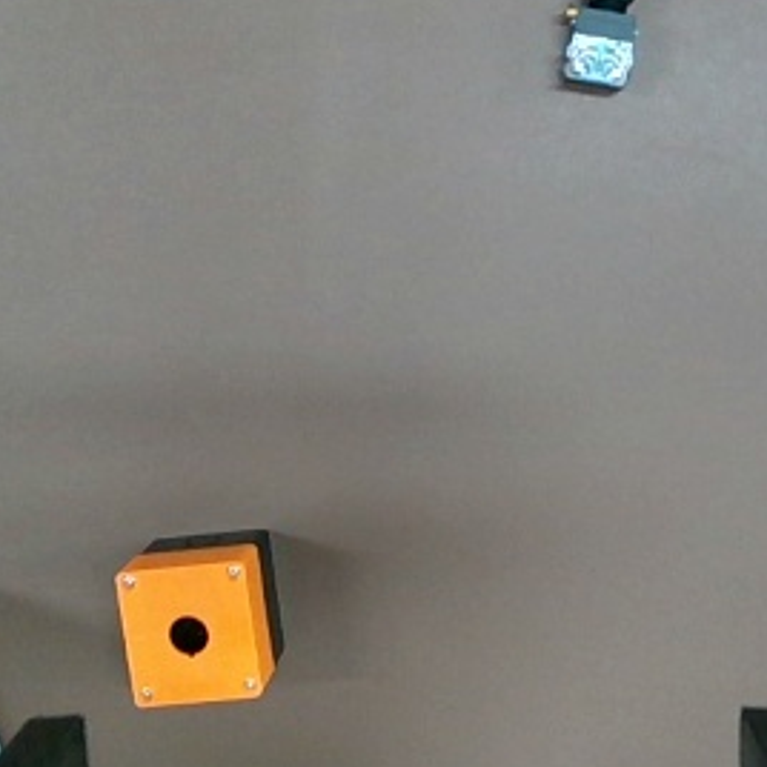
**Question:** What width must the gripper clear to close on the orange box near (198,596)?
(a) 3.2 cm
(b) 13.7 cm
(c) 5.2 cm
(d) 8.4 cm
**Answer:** d

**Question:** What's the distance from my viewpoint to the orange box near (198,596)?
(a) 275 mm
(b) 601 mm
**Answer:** b

